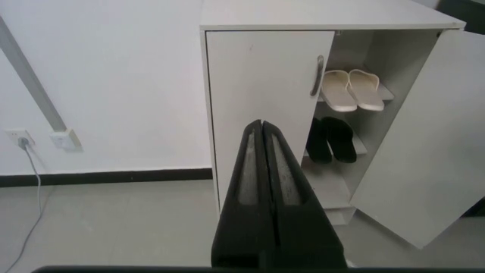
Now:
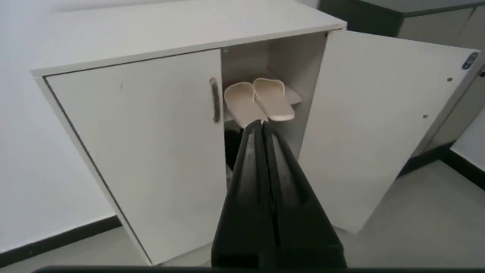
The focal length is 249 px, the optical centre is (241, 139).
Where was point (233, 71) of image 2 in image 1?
[331, 62]
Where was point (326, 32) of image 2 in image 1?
[439, 32]
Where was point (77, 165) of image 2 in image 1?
[181, 118]
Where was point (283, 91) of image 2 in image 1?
[376, 85]
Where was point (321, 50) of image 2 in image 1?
[428, 49]
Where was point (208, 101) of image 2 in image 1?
[311, 76]
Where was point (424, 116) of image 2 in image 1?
out of view
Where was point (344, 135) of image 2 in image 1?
[432, 138]
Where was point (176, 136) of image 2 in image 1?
[277, 101]
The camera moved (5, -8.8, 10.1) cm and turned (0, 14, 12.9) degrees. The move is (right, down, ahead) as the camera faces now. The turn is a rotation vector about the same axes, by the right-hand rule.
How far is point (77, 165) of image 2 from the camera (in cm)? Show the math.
Match in image 1: (181, 118)
Lens distortion: small
Without the rotation = (181, 118) rotated by (0, -14, -12.9) degrees = (108, 139)
Disparity in x = 108 - 77 = 31 px
Pixels from centre = 108 - 241 = -133 px
Depth = (focal length · move right - pixels from centre · move ahead) / disparity = (249 · 5 - (-133) · 10.1) / 31 = (1245 - (-1343.3)) / 31 = 2588.3 / 31 = 83.5 cm
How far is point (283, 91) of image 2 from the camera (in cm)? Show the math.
Match in image 1: (376, 85)
Lens distortion: small
Without the rotation = (376, 85) rotated by (0, -14, -12.9) degrees = (292, 70)
Disparity in y = 70 - 91 = -21 px
Pixels from centre = 70 - 139 = -69 px
Depth = (focal length · move down - pixels from centre · move ahead) / disparity = (249 · (-8.8) - (-69) · 10.1) / (-21) = (-2191.2 - (-696.9)) / (-21) = -1494.3 / (-21) = 71.2 cm
